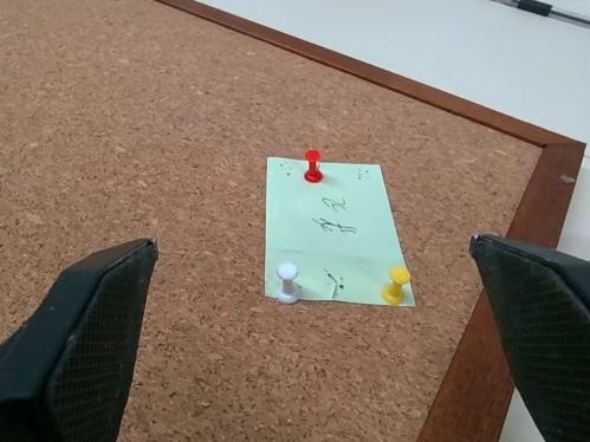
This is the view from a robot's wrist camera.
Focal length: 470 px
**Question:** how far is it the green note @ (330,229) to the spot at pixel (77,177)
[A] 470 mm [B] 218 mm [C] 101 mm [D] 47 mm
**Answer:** C

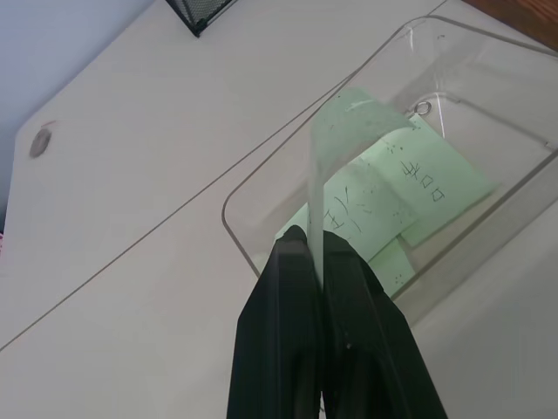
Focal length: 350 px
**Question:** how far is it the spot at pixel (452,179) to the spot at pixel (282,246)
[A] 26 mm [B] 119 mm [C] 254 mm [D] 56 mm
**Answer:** B

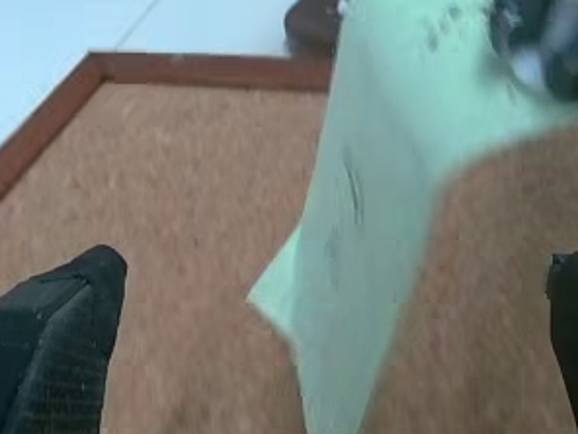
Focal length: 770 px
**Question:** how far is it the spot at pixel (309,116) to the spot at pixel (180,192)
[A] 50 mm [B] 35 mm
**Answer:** A

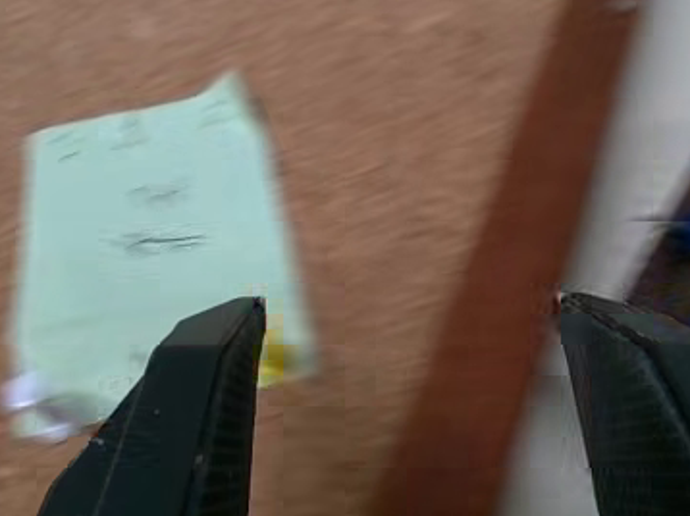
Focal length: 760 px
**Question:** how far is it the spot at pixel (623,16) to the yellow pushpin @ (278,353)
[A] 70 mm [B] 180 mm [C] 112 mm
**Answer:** C

